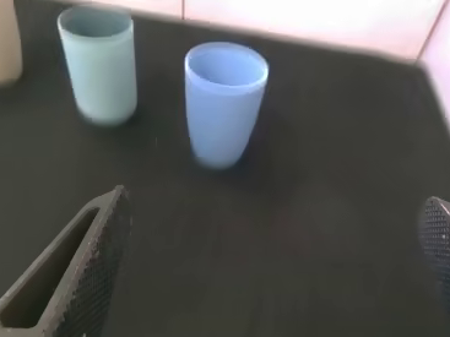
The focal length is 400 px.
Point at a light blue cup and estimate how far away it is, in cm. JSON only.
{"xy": [226, 68], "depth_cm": 40.3}
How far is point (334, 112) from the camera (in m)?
0.530
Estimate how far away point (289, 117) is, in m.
0.508
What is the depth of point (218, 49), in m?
0.389
